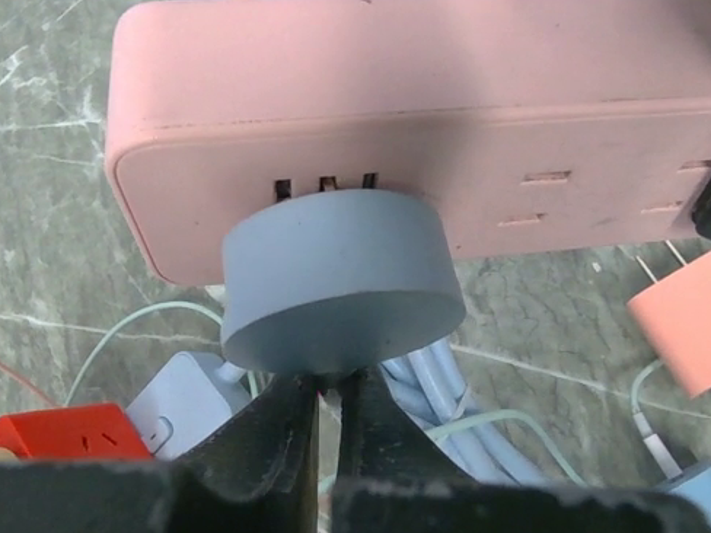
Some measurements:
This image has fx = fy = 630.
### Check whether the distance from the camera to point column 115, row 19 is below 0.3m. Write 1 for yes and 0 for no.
0

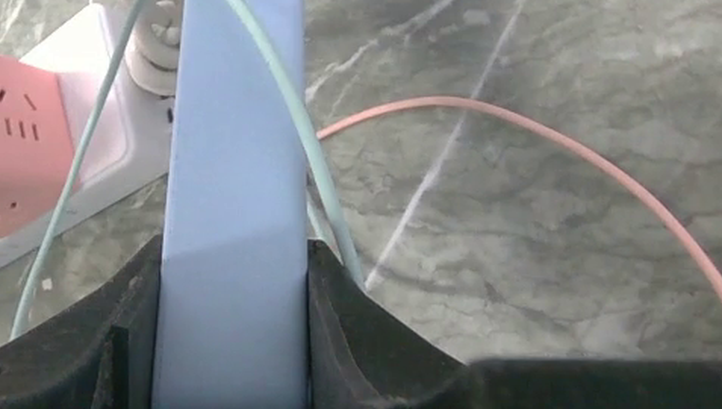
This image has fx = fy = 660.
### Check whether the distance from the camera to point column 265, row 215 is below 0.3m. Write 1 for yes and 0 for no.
1

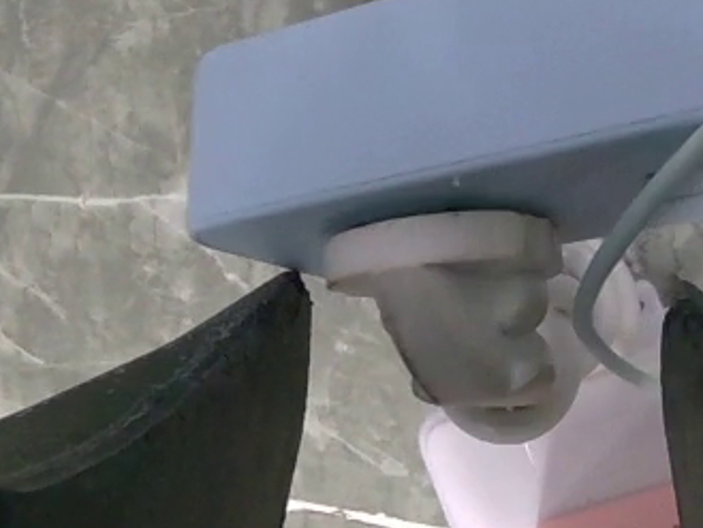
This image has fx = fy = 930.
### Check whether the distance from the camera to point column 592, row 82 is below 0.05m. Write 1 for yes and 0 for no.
0

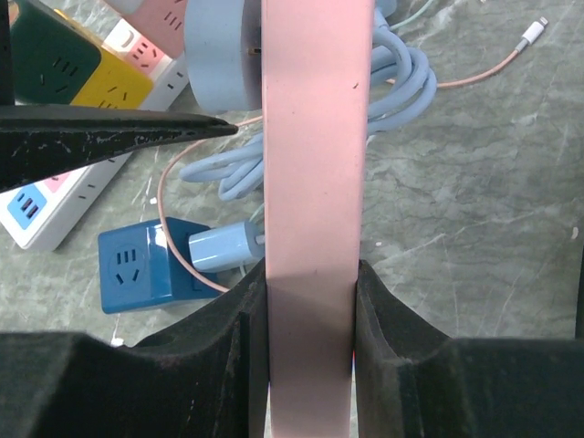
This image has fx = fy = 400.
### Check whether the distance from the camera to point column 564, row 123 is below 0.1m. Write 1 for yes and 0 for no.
0

